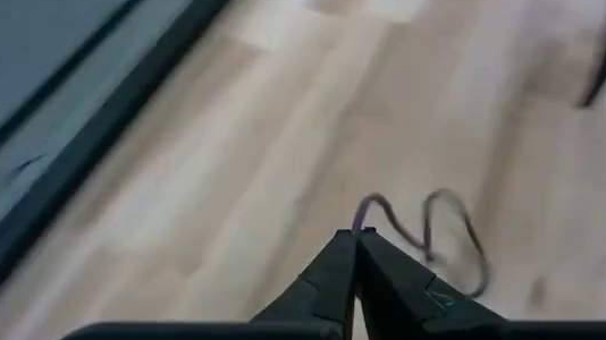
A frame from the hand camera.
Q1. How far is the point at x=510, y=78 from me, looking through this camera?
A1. Close to 254 millimeters.

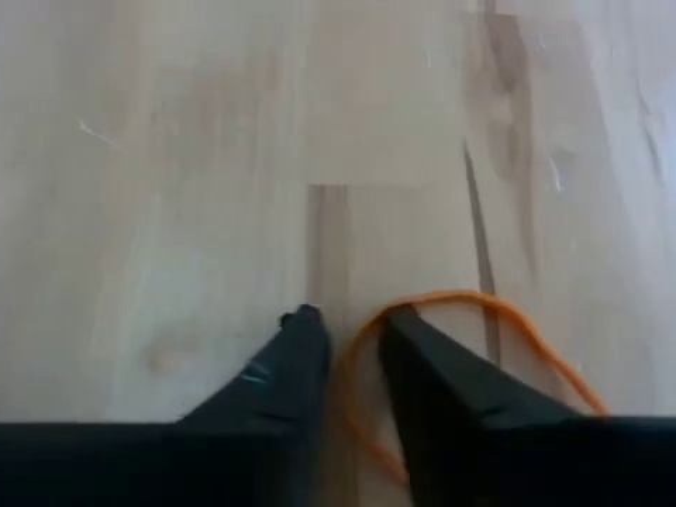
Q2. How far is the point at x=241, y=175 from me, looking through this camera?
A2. Close to 109 millimeters.

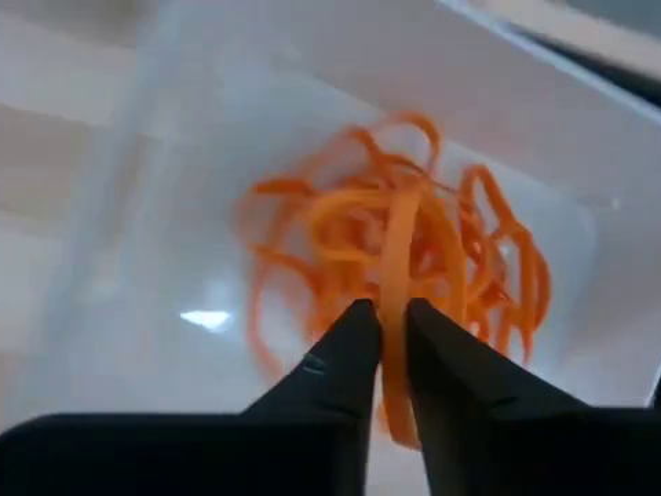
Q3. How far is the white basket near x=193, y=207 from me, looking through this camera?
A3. Close to 175 millimeters.

